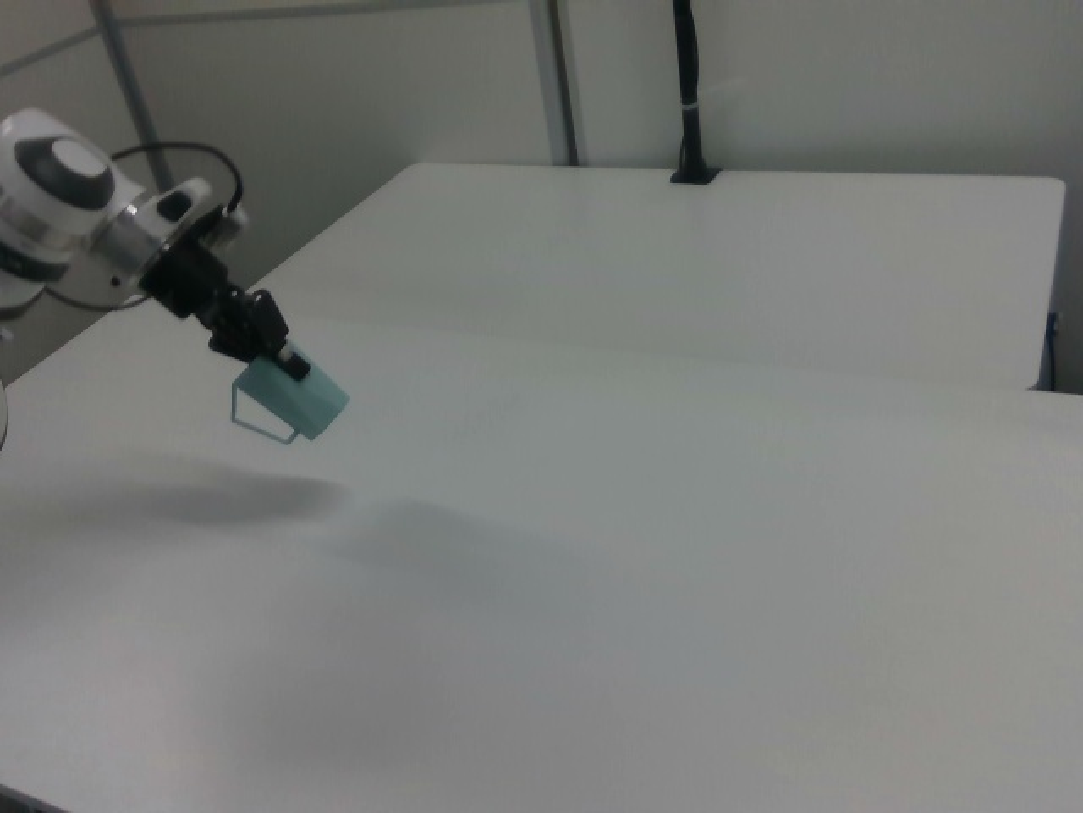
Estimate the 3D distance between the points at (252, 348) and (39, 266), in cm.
22.6
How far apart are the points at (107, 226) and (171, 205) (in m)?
0.064
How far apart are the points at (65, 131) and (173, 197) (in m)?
0.119
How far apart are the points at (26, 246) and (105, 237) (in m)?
0.098
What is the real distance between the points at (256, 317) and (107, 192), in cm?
18.0
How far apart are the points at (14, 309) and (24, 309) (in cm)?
1.2
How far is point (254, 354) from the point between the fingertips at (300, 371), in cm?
5.1
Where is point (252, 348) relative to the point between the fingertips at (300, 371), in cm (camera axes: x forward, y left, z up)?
-1.9, 4.6, 2.4
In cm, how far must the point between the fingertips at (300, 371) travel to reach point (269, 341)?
5.7
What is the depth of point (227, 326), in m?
1.066
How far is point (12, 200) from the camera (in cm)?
89.4
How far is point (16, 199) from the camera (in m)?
0.894
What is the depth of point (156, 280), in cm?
102.5
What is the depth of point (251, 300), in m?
1.030
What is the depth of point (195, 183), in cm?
101.6
